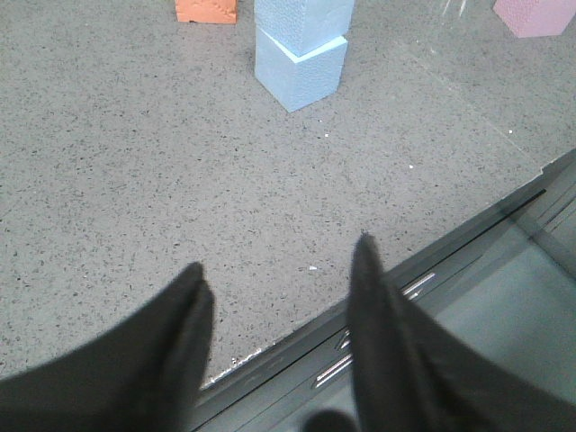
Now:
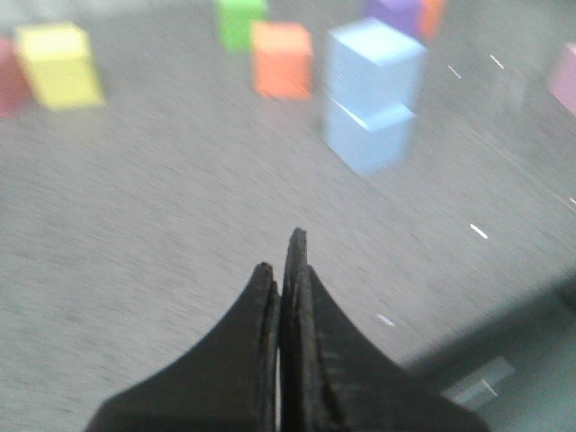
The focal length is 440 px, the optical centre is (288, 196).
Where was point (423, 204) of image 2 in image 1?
[357, 142]
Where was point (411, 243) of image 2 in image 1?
[343, 185]
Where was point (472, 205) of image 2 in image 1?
[408, 140]
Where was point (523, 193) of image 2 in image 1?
[459, 123]
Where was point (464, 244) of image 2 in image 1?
[397, 183]
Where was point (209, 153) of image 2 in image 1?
[121, 93]
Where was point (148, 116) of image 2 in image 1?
[47, 51]
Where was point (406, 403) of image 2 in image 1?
on the gripper
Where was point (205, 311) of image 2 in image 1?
[120, 275]
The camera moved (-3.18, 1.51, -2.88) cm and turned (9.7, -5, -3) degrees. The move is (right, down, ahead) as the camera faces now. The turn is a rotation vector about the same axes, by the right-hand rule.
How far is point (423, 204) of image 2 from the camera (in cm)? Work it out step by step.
Same point in image 1: (357, 142)
Lens distortion: small
Corrected for the turn = (357, 142) rotated by (-9.7, 5, 3) degrees = (397, 221)
Disparity in x = 397 - 423 = -26 px
Pixels from centre = 397 - 288 = 109 px
Depth = (focal length · move right - pixels from centre · move ahead) / disparity = (440 · (-3.18) - 109 · (-2.88)) / (-26) = (-1399.2 - (-313.92)) / (-26) = -1085.28 / (-26) = 41.7 cm
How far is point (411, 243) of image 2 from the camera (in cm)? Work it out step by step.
Same point in image 1: (343, 185)
Lens distortion: small
Corrected for the turn = (343, 185) rotated by (-9.7, 5, 3) degrees = (382, 264)
Disparity in x = 382 - 411 = -29 px
Pixels from centre = 382 - 288 = 94 px
Depth = (focal length · move right - pixels from centre · move ahead) / disparity = (440 · (-3.18) - 94 · (-2.88)) / (-29) = (-1399.2 - (-270.72)) / (-29) = -1128.48 / (-29) = 38.9 cm
